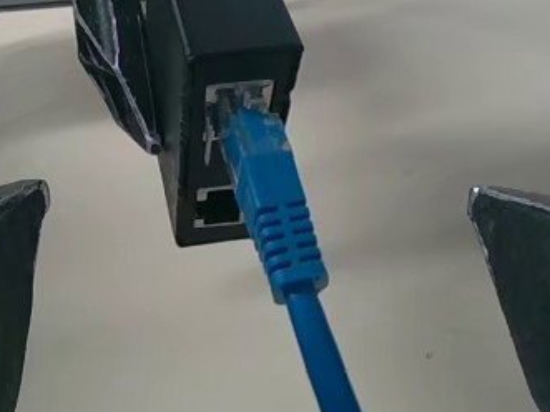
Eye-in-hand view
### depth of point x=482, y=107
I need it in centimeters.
About 27.2 centimeters

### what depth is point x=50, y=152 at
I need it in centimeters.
About 31.0 centimeters

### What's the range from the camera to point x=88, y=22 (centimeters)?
About 14.6 centimeters

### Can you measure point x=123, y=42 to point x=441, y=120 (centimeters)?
About 16.5 centimeters

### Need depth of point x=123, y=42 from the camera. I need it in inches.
About 5.4 inches

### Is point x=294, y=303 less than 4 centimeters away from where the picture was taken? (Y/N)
N

